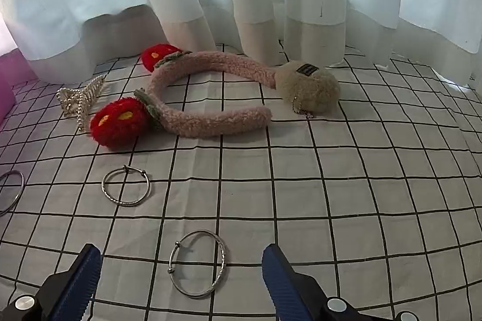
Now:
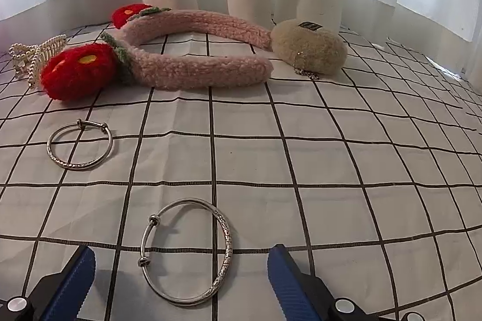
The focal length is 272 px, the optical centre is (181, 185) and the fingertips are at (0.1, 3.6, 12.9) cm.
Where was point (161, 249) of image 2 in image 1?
[182, 262]
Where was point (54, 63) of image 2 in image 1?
[99, 117]
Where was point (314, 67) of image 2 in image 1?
[309, 108]
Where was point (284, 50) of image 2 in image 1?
[284, 93]
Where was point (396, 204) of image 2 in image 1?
[356, 232]
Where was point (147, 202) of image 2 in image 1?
[174, 231]
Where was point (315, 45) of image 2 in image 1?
[308, 90]
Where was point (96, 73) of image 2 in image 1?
[133, 127]
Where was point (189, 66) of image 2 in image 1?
[203, 122]
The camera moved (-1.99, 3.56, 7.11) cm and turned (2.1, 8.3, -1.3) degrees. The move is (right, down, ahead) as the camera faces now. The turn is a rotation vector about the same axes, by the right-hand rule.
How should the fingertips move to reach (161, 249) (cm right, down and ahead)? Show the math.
In image 1: (182, 262)
Lens distortion: too large to triangulate
Depth ≈ 12.5 cm
Right of the camera = (x - centre x) × depth / focal length = (161 - 181) × 12.5 / 272 = -0.9 cm
Down from the camera = (y - centre y) × depth / focal length = (249 - 185) × 12.5 / 272 = 2.9 cm
Offset = (right, down, depth) - fingertips = (-0.9, 2.9, 12.5) - (0.1, 3.6, 12.9) = (-1.0, -0.7, -0.4) cm
Between the fingers? yes
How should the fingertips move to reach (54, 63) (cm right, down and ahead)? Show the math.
In image 1: (99, 117)
Lens distortion: too large to triangulate
Depth ≈ 19.0 cm
Right of the camera ≈ -10.5 cm
Down from the camera ≈ -10.1 cm
Offset = (right, down, depth) - fingertips = (-10.5, -10.1, 19.0) - (0.1, 3.6, 12.9) = (-10.6, -13.7, 6.1) cm
Between the fingers? no
